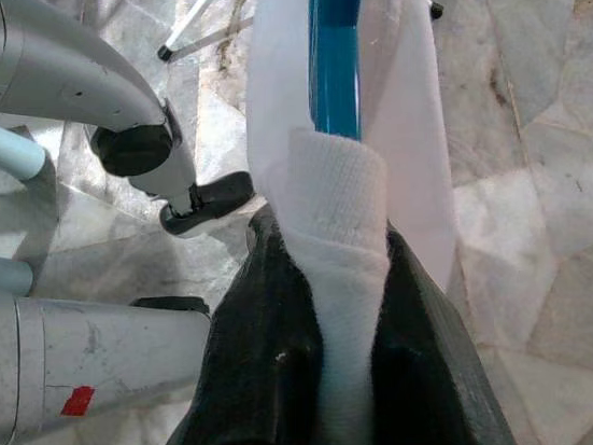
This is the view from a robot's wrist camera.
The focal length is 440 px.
blue bar pixel - (337, 47)
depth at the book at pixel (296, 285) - Not in the image
the point at (151, 29) camera depth - 95.0 cm
the point at (46, 395) observed depth - 23.4 cm
